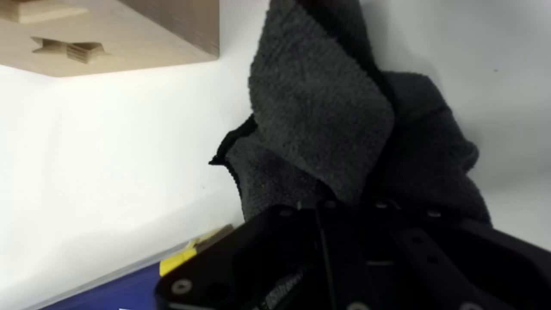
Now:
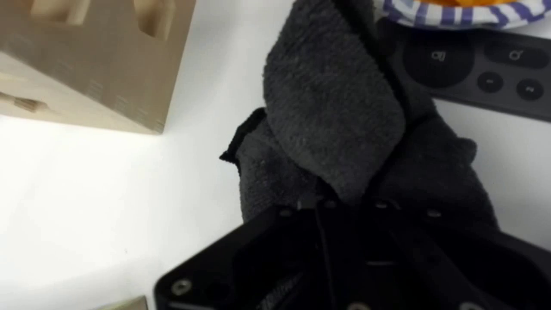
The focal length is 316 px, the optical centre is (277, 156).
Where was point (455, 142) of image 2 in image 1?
moved
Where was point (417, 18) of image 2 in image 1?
out of view
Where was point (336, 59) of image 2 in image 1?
moved
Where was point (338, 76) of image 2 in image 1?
moved
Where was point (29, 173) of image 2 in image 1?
[98, 125]
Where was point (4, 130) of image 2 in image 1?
[62, 88]
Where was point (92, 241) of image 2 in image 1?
[176, 178]
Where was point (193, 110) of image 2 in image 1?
[246, 26]
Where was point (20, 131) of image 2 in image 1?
[77, 86]
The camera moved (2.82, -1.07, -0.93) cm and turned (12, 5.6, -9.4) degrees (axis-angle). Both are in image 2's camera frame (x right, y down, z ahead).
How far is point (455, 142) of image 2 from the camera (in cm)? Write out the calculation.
Match in image 1: it moved, so can't triangulate
Estimated depth ≈ 14.4 cm
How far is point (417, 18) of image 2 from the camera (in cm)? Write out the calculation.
Match in image 1: out of view, so can't triangulate
Estimated depth ≈ 15.5 cm
